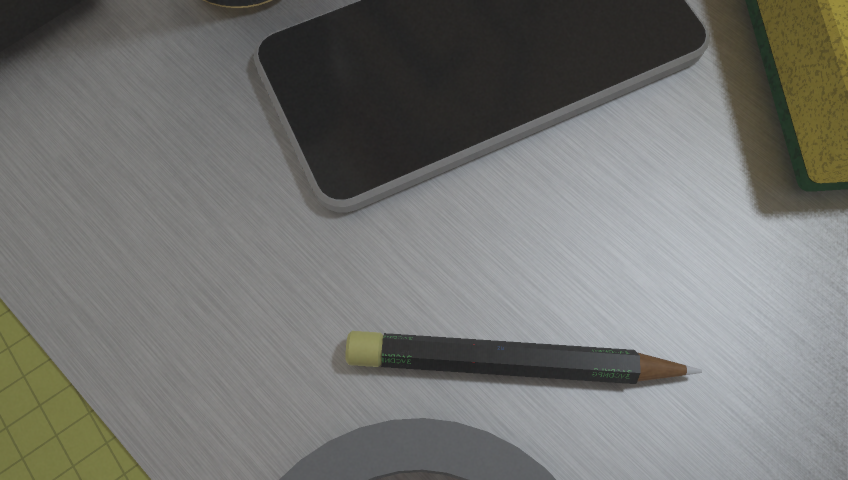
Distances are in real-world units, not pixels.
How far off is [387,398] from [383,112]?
0.098m

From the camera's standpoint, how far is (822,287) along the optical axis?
23.0cm

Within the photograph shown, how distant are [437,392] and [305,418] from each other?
4.2cm

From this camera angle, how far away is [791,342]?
223mm

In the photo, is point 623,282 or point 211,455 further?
point 623,282

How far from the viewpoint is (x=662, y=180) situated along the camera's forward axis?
9.55 inches

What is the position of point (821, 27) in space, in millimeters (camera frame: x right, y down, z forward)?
(128, -69, 222)

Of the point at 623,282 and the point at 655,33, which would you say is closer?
the point at 623,282

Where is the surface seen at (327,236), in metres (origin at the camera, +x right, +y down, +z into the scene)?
(-0.033, -0.001, 0.234)

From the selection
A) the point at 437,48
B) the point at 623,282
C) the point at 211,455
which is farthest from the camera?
the point at 437,48

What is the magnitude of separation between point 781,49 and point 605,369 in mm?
135

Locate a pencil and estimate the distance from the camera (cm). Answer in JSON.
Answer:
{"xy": [508, 358], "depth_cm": 21.0}

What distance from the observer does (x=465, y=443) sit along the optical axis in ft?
0.617

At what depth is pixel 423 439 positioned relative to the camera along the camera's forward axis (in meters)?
0.188

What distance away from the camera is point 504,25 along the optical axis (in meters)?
0.255

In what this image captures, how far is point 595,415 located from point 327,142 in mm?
126

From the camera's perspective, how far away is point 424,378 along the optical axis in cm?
21.8

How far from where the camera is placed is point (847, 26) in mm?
218
